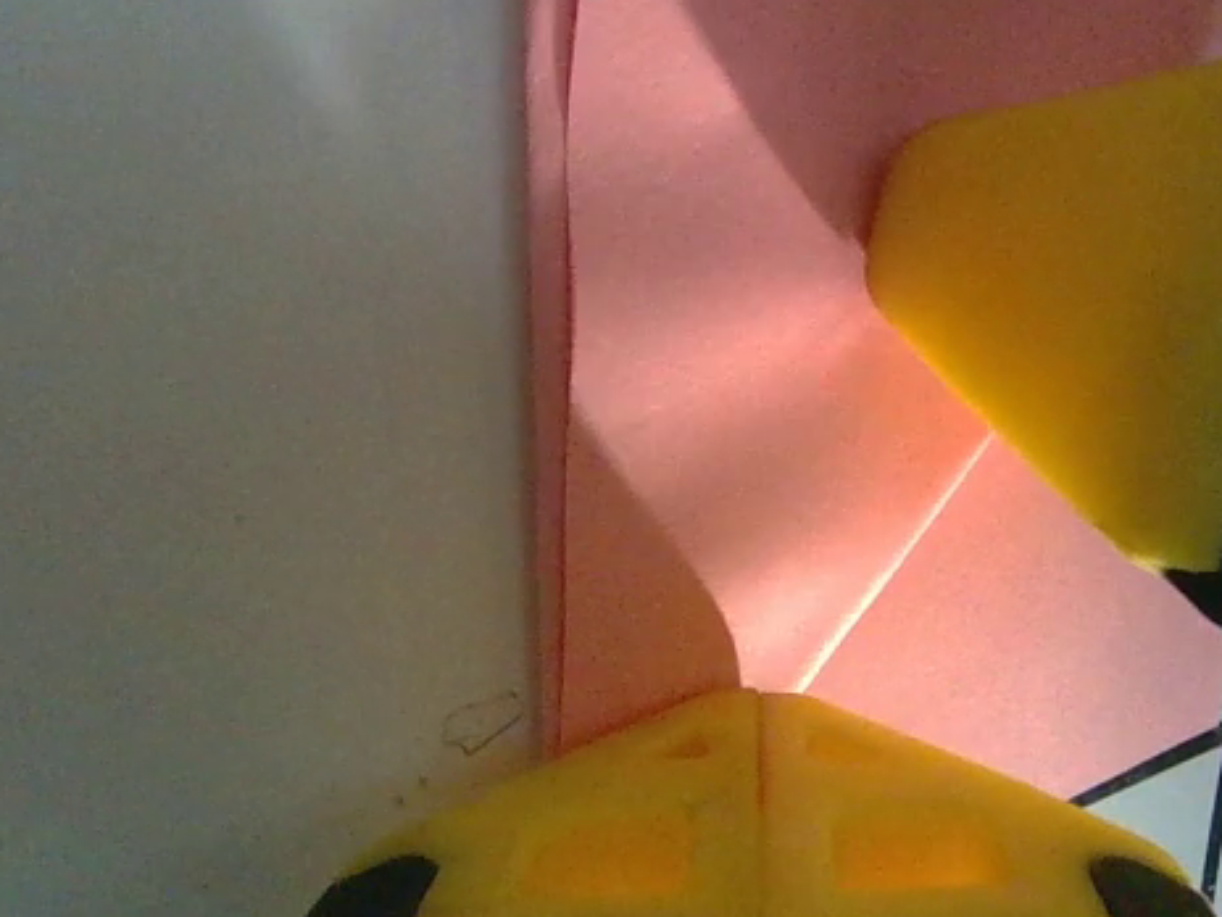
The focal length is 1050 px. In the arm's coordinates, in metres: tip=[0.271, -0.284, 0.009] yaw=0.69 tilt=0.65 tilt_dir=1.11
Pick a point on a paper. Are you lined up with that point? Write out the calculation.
Paper: at (762, 254)
Where the gripper would land if lowered straight down: (740, 742)
Offset right in the picture ~ 0.001 m
Offset up in the picture ~ 0.044 m
Picture right, in the arm's axes = (cos(yaw), sin(yaw)) = (cos(0.69), sin(0.69)) = (0.771, 0.637)
Picture up, in the arm's axes = (-sin(yaw), cos(yaw)) = (-0.637, 0.771)
Move = offset right * picture right + offset up * picture up = 0.001 * (0.771, 0.637) + 0.044 * (-0.637, 0.771) = (-0.027, 0.035) m
New position = tip + move = (0.271, -0.284) + (-0.027, 0.035) = (0.244, -0.249) m
Distance to move = sqrt((-0.027)**2 + 0.035**2) = 0.044 m
Lined up (within 0.02 m)? 0.044 >= 0.02, so no
